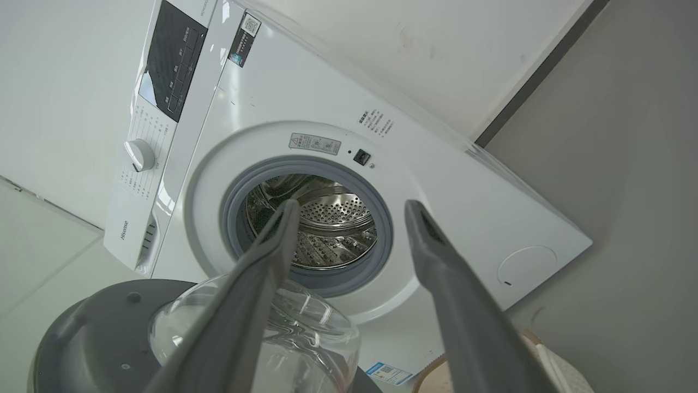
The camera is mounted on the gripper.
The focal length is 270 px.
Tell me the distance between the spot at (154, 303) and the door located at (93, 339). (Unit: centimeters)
about 8.8 centimeters
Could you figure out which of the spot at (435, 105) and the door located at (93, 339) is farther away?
the spot at (435, 105)
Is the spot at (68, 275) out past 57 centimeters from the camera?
yes
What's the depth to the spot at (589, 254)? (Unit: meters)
about 0.507 meters
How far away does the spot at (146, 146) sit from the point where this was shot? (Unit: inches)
about 17.7 inches
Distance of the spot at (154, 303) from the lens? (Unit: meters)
about 0.348 meters
